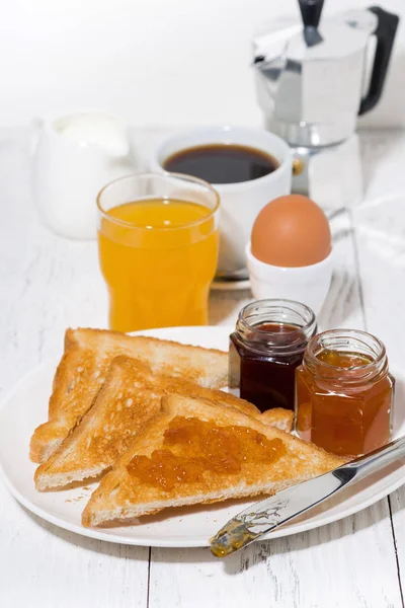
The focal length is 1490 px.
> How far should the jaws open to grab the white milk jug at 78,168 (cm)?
I'd say 6 centimeters.
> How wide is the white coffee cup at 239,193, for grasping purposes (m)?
Maybe 0.08 meters.
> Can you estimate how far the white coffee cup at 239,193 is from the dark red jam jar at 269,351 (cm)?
Roughly 14 centimeters.
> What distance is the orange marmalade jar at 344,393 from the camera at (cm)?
The depth is 70 centimeters.
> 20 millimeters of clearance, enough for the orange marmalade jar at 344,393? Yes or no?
No.
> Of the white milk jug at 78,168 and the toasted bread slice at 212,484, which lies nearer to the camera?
Looks like the toasted bread slice.
